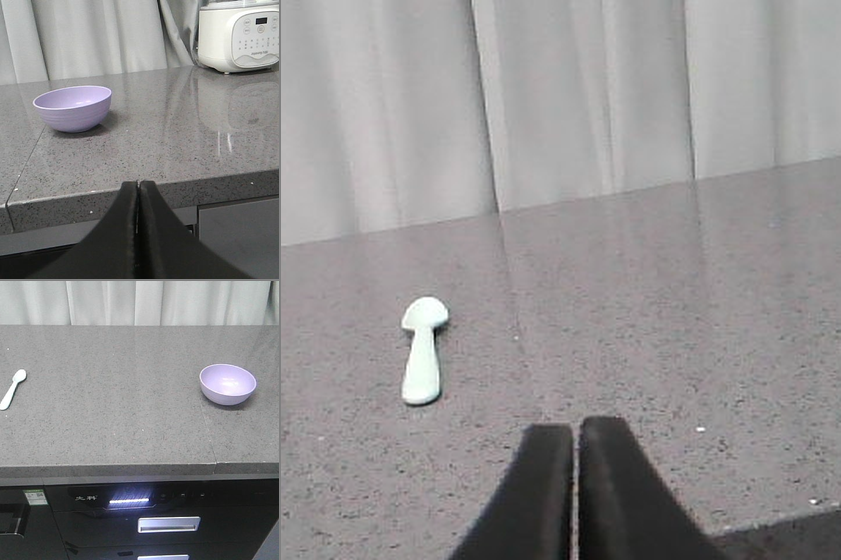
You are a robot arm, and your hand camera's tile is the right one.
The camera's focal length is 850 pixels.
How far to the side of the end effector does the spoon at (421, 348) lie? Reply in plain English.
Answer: Close to 9.0cm left.
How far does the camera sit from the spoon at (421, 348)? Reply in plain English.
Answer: About 54.6cm.
